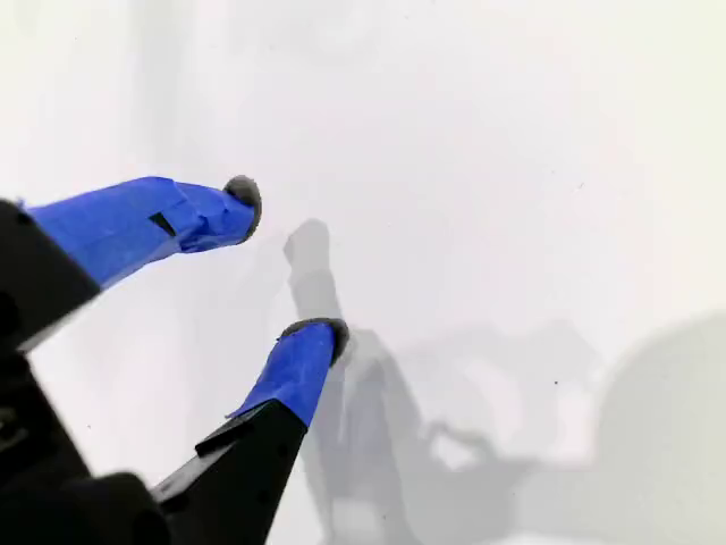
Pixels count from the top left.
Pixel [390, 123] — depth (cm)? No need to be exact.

approx. 15 centimetres

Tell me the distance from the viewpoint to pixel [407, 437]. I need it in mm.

approx. 150 millimetres

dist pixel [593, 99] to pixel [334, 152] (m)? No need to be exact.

approx. 0.08 metres

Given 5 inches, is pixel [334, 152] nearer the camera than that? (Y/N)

N

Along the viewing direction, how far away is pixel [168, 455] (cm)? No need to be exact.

approx. 21 centimetres

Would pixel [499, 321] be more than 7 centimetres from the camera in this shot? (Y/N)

Y

